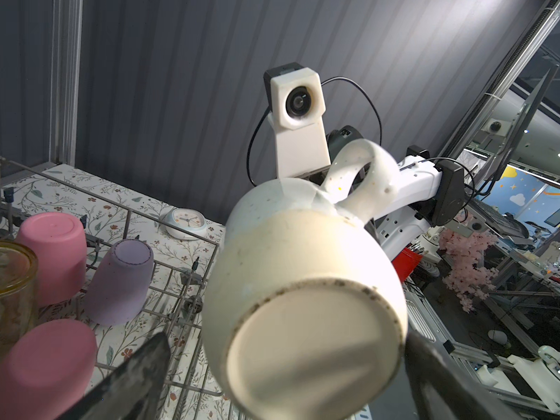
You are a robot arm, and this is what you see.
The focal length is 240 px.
### So how far away from us is the lilac cup seen at (120, 284) in this picture in millimetres?
322mm

### At what distance from the camera does the point at (218, 144) appear in millimetres?
682mm

### What distance is there between the point at (218, 144) and the lilac cup seen at (120, 284) in millimetres?
451mm

### Estimate the extra distance from the camera to the point at (338, 95) compared with the point at (376, 156). Report lengths in millimetres.
518mm

### I want to know how far the point at (410, 195) is from the camera. Report lengths in millimetres.
366mm

### At what distance from the camera does the point at (279, 110) appear in millimetres?
166mm

